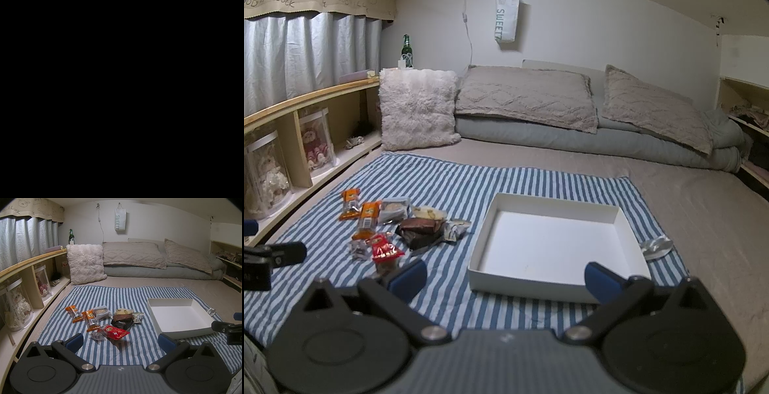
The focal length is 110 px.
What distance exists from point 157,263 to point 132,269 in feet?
0.943

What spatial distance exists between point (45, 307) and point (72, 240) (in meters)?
0.919

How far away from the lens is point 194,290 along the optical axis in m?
0.888

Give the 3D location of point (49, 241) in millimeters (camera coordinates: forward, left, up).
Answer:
(877, 764, 721)

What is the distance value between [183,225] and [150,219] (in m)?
0.528

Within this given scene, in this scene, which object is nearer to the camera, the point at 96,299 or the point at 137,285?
the point at 96,299

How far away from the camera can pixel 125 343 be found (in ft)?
1.291

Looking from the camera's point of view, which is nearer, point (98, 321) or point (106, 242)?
point (98, 321)

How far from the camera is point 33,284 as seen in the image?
442mm

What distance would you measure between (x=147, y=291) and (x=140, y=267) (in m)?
0.438

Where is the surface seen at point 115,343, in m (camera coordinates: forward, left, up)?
(0.387, 0.017, -0.125)

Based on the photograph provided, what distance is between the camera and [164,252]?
127.2cm

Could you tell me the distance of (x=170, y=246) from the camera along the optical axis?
118.7 centimetres

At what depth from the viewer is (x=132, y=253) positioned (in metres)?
1.084

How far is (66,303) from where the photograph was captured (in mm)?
594

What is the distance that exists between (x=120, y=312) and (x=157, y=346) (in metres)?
0.221

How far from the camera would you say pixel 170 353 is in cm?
7.4

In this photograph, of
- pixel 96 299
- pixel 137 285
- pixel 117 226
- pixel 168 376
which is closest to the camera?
pixel 168 376

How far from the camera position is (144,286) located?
3.019ft

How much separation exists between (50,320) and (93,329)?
8.55 inches

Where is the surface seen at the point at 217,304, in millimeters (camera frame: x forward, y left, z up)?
(660, -784, 26)

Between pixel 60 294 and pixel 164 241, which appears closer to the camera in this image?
pixel 60 294

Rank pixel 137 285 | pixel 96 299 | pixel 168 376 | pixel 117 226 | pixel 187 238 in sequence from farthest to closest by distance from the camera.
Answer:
pixel 187 238 → pixel 117 226 → pixel 137 285 → pixel 96 299 → pixel 168 376
